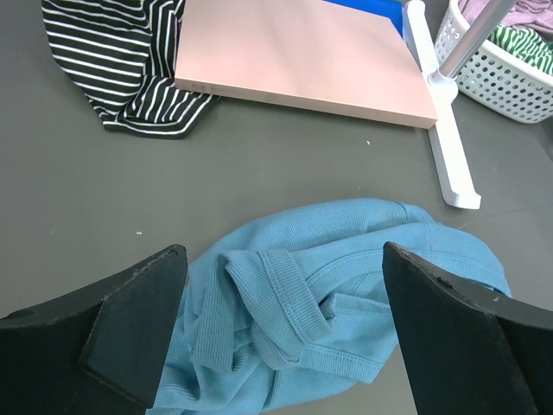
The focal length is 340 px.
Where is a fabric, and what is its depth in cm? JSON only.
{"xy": [285, 323], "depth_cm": 19.5}
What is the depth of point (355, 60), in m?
0.421
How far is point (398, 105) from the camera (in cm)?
40.0
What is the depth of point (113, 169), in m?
0.316
